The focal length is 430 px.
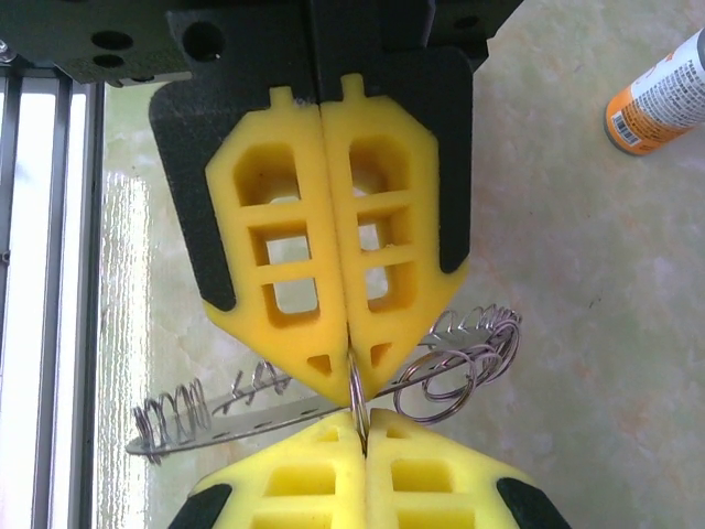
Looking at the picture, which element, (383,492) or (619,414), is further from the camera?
(619,414)

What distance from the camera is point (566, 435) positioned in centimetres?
28.8

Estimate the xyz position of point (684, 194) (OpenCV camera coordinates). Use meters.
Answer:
(0.263, -0.057, 0.339)

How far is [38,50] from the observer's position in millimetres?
74

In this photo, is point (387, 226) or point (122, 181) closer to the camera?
point (387, 226)

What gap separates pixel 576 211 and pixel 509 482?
305mm

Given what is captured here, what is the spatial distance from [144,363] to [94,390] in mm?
32

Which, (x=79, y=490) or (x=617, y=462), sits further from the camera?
(x=617, y=462)

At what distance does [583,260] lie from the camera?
31.4 centimetres

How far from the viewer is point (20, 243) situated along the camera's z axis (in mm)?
260

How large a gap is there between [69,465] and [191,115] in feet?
0.862

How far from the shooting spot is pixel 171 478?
0.810 feet

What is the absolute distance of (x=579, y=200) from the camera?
1.062 feet

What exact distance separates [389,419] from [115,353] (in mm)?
229

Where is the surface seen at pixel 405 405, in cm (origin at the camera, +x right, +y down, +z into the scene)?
(3.2, 9.0, 27.5)

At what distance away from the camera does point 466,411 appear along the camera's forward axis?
280 mm

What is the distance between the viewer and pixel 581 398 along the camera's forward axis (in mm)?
294
